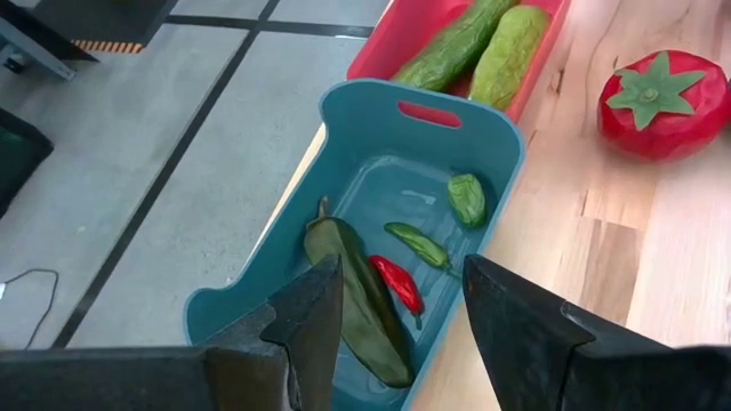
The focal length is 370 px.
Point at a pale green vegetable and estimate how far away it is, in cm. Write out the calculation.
Pixel: (463, 186)
Edges: (457, 176), (481, 225)
Apparent size = √((481 - 457)² + (225 - 176)²) = 55 px
True size ≈ 3.8 cm
Depth = focal length · true size / apparent size = 370 · 3.8 / 55 = 25.6 cm
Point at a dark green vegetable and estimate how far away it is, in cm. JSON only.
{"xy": [374, 336], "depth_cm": 22.7}
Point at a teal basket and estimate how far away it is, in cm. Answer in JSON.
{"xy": [392, 154], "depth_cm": 30.4}
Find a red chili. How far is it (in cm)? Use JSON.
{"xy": [394, 274], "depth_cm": 26.2}
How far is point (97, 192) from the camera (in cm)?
166.3
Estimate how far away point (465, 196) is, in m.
0.26
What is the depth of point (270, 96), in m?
1.59
